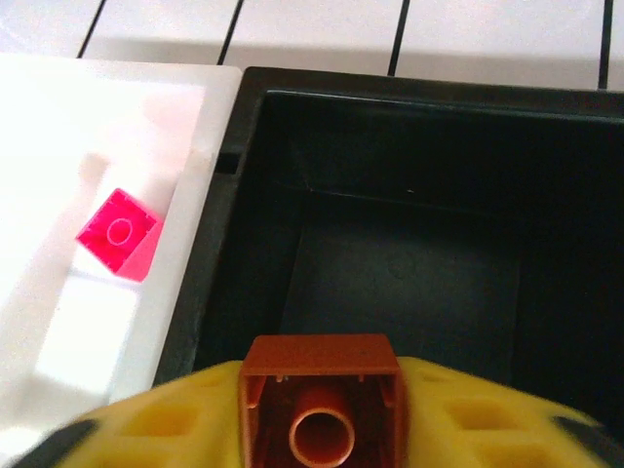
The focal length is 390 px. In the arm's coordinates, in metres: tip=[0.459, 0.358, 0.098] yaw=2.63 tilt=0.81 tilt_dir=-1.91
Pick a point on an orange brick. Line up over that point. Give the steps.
Orange brick: at (321, 374)
Going straight down, the gripper lands at: (320, 380)
Error right in the picture ≈ 0.003 m
Error up in the picture ≈ 0.001 m
Picture right, in the arm's axes = (cos(yaw), sin(yaw)) = (cos(2.63), sin(2.63)) = (-0.872, 0.490)
Picture up, in the arm's axes = (-sin(yaw), cos(yaw)) = (-0.490, -0.872)
Move = error right × picture right + error up × picture up = 0.003 × (-0.872, 0.490) + 0.001 × (-0.490, -0.872) = (-0.003, 0.001) m
New position = tip + move = (0.459, 0.358) + (-0.003, 0.001) = (0.456, 0.359) m
Distance to move = √((-0.003)² + 0.001²) = 0.003 m
Lined up before moving (within 0.02 m)? 0.003 < 0.02, so yes
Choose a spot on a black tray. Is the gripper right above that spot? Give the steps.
Black tray: at (419, 264)
Going straight down, the gripper lands at: (320, 380)
Error right in the picture ≈ 0.034 m
Error up in the picture ≈ 0.046 m
Picture right, in the arm's axes = (cos(yaw), sin(yaw)) = (cos(2.63), sin(2.63)) = (-0.872, 0.490)
Picture up, in the arm's axes = (-sin(yaw), cos(yaw)) = (-0.490, -0.872)
Move = error right × picture right + error up × picture up = 0.034 × (-0.872, 0.490) + 0.046 × (-0.490, -0.872) = (-0.052, -0.023) m
New position = tip + move = (0.459, 0.358) + (-0.052, -0.023) = (0.407, 0.335) m
Distance to move = √((-0.052)² + (-0.023)²) = 0.057 m
Lined up (within 0.02 m)? 0.057 ≥ 0.02, so no
